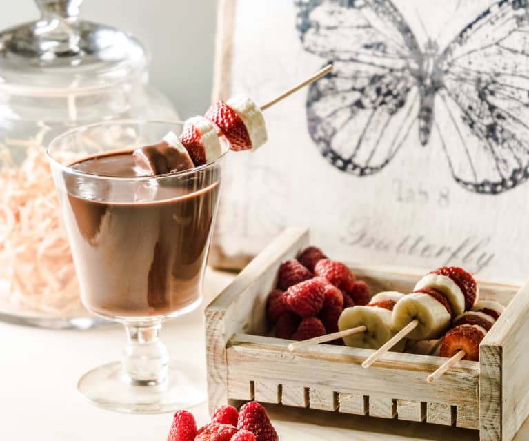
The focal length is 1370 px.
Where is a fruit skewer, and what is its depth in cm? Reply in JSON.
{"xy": [361, 324], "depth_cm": 73.5}
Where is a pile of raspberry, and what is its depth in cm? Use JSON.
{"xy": [312, 296], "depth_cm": 75.2}
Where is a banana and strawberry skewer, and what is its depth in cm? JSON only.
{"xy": [208, 134], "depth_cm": 72.8}
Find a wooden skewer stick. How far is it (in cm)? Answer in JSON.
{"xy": [327, 337], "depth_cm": 70.5}
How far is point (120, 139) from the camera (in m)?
0.87
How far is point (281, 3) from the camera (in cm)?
88.6
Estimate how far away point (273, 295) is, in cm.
77.6
